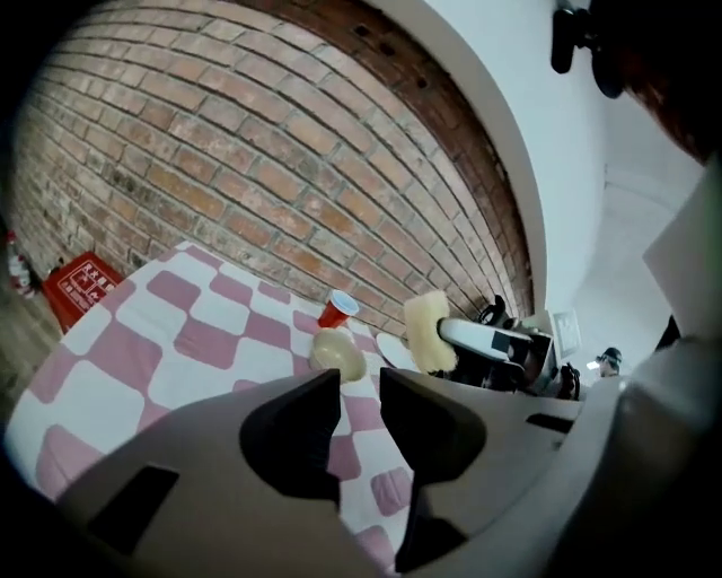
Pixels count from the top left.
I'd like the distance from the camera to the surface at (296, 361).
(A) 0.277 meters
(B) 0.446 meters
(A)
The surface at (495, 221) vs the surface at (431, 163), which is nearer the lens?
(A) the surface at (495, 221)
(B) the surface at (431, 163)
(B)
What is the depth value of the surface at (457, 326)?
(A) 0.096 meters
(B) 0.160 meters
(B)
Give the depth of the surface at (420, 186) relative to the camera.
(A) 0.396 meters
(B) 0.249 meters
(A)
